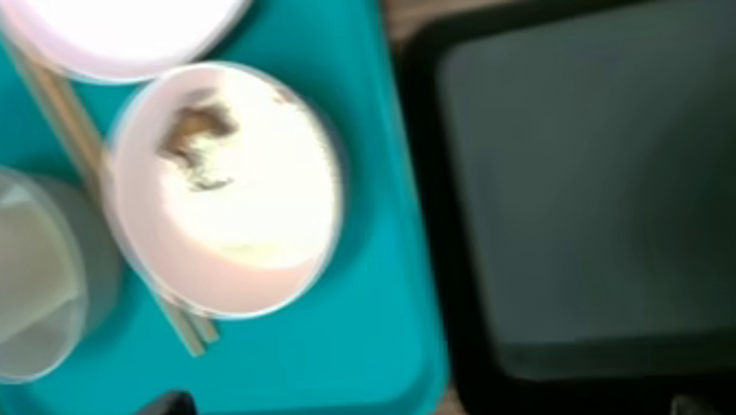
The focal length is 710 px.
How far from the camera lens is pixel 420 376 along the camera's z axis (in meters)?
0.365

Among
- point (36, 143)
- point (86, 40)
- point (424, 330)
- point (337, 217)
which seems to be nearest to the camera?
point (337, 217)

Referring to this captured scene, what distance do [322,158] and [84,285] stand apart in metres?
0.146

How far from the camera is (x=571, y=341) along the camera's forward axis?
331mm

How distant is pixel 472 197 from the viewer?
0.335 m

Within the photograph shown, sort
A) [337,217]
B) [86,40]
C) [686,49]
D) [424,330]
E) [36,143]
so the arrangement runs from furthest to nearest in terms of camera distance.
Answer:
1. [36,143]
2. [86,40]
3. [424,330]
4. [337,217]
5. [686,49]

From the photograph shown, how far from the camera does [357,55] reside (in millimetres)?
343

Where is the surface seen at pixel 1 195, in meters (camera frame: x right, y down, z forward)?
(-0.192, -0.007, 0.389)

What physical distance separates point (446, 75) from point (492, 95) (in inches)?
0.93

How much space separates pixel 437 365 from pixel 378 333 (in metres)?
0.039

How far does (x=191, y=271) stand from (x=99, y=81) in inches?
4.79

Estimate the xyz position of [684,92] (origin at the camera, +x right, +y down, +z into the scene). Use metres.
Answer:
(0.134, -0.048, 0.288)

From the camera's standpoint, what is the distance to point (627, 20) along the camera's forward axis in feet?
0.955

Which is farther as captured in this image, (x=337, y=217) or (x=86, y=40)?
(x=86, y=40)

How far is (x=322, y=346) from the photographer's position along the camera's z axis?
0.385 meters

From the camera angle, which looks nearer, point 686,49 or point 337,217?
point 686,49

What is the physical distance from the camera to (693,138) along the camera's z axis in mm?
290

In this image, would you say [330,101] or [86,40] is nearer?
[330,101]

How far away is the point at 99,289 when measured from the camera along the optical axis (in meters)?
0.394

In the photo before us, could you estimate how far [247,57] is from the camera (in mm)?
366

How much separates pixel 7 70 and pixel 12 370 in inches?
6.72

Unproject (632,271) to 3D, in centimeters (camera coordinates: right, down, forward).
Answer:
(11.9, 2.9, 31.2)

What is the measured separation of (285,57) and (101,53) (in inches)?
4.05
